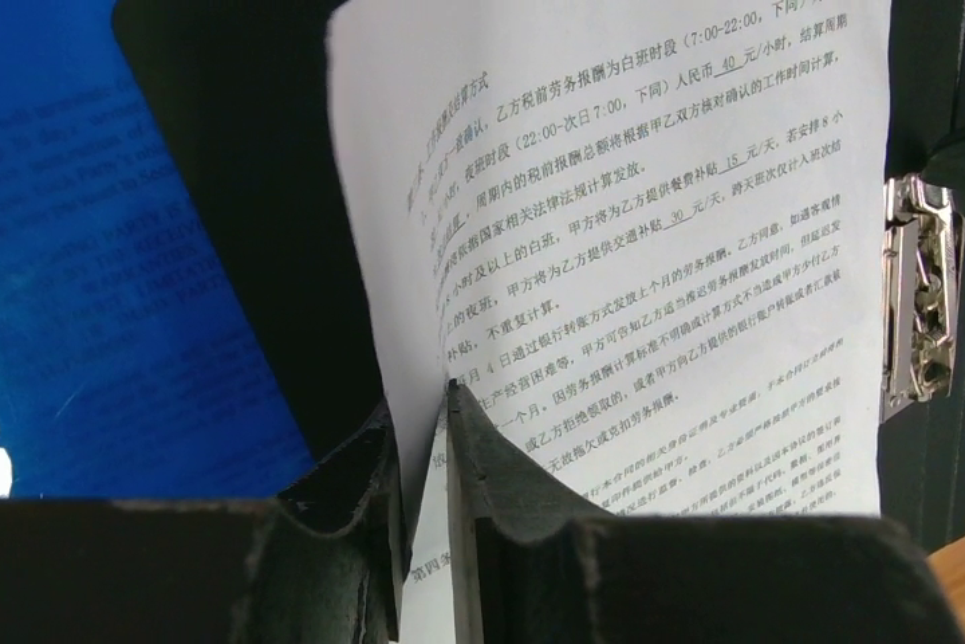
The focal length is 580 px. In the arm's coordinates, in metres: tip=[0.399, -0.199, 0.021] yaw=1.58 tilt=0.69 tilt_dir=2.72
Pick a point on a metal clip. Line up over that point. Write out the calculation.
Metal clip: at (924, 235)
Spot straight below the gripper: (420, 384)
Gap right in the image ≈ 0.192 m
Gap up in the image ≈ 0.035 m
Image right, in the arm's axes = (cos(yaw), sin(yaw)) = (cos(1.58), sin(1.58)) = (-0.009, 1.000)
Image up, in the arm's axes = (-sin(yaw), cos(yaw)) = (-1.000, -0.009)
Move = gap right * image right + gap up * image up = 0.192 * (-0.009, 1.000) + 0.035 * (-1.000, -0.009) = (-0.037, 0.192) m
Goal = tip + move = (0.399, -0.199) + (-0.037, 0.192) = (0.362, -0.007) m
Length of the move = sqrt((-0.037)^2 + 0.192^2) = 0.196 m
Lined up to begin with (within 0.02 m)? 0.196 >= 0.02, so no
